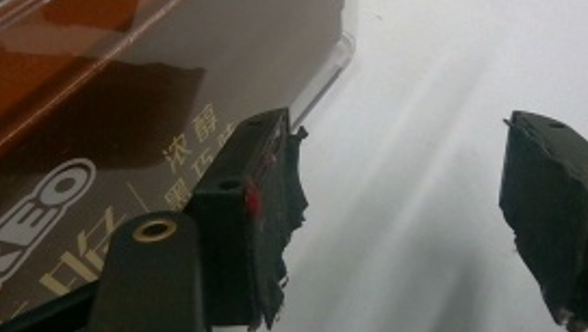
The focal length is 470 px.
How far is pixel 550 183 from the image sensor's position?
0.071m

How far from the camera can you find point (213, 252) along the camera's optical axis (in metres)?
0.072

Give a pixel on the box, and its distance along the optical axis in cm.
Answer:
(59,90), 7.2 cm

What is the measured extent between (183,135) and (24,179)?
0.105 feet

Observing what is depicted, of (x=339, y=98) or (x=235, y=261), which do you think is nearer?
(x=235, y=261)

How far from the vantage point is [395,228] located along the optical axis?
0.391 ft

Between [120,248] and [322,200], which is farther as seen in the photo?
[322,200]

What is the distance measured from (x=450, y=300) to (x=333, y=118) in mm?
61

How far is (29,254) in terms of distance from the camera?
0.259 feet

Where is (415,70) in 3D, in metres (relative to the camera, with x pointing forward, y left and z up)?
(0.149, -0.040, 0.031)

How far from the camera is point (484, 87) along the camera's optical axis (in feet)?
0.466

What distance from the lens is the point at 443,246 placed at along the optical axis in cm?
11.6

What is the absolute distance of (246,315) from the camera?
2.93 inches

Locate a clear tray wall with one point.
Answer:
(324,35)

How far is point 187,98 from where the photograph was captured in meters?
0.095

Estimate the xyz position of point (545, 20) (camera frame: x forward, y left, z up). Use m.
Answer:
(0.156, -0.091, 0.052)

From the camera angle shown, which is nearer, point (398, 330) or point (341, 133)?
point (398, 330)
